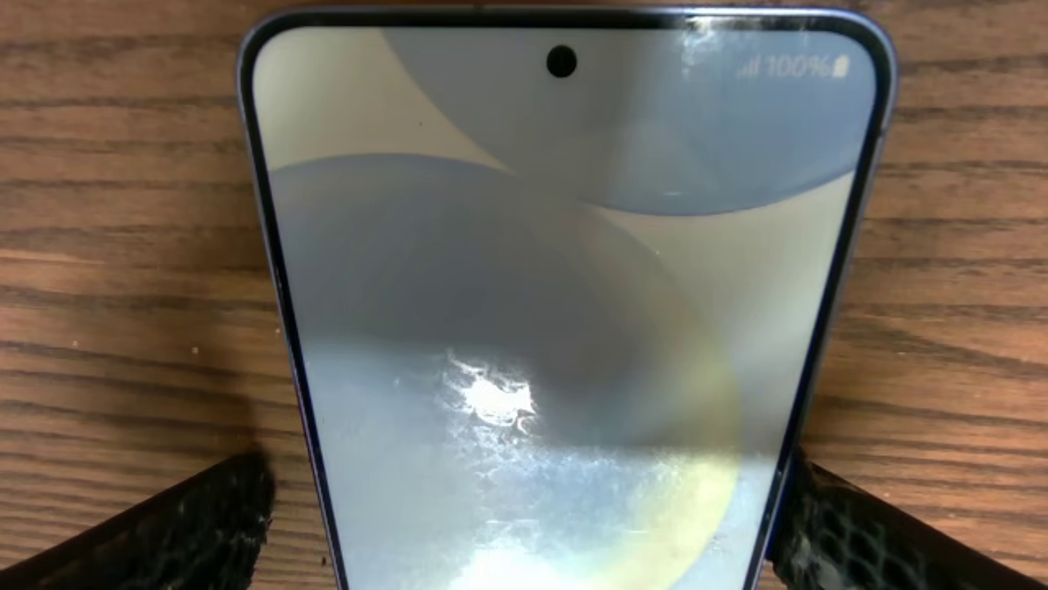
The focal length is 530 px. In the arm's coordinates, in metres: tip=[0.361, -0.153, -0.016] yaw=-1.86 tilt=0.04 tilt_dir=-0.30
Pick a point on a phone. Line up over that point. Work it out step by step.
Phone: pixel (562, 182)
Where the gripper would land: (519, 484)
Error right in the image ~ 0.006 m
Error up in the image ~ 0.055 m
Image right, in the arm's axes = (cos(yaw), sin(yaw)) = (cos(-1.86), sin(-1.86)) = (-0.285, -0.958)
Image up, in the arm's axes = (-sin(yaw), cos(yaw)) = (0.958, -0.285)
Move = error right * image right + error up * image up = 0.006 * (-0.285, -0.958) + 0.055 * (0.958, -0.285) = (0.051, -0.021) m
New position = tip + move = (0.361, -0.153) + (0.051, -0.021) = (0.412, -0.174) m
Distance to move = sqrt(0.051**2 + (-0.021)**2) = 0.055 m
Lined up already (within 0.02 m)? 0.055 >= 0.02, so no
